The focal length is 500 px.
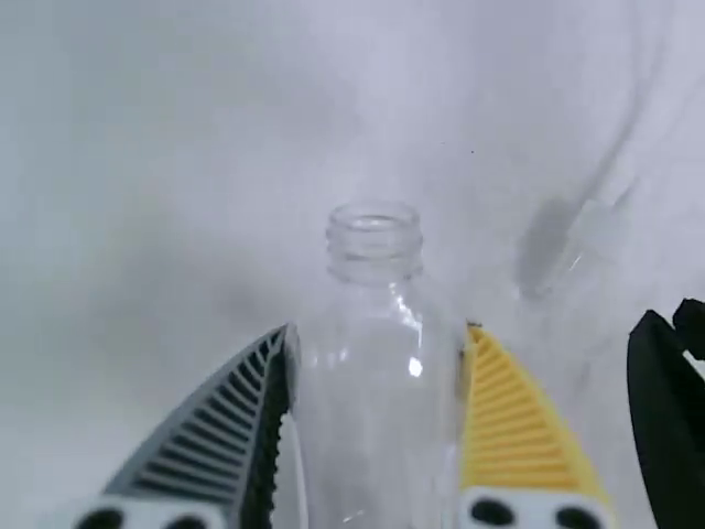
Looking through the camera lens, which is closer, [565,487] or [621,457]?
[565,487]

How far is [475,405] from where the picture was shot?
9.9 centimetres

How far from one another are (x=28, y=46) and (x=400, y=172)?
0.170m

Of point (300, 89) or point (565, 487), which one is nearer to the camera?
point (565, 487)

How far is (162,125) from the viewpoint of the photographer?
0.704 ft

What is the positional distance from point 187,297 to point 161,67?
9.9 centimetres

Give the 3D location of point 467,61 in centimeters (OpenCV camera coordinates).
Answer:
(4.5, -8.2, 20.1)

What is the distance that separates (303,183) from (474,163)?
7.2cm

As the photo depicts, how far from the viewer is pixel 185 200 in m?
0.217

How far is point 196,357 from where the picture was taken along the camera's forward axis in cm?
22.7

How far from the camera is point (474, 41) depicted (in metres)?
0.201

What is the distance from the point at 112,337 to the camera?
0.749 ft

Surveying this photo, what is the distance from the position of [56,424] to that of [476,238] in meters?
0.213

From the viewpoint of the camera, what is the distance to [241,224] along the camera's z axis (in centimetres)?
21.7

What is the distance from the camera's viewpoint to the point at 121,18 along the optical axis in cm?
21.0

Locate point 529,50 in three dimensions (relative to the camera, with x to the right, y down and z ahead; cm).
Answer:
(7.0, -8.5, 19.9)

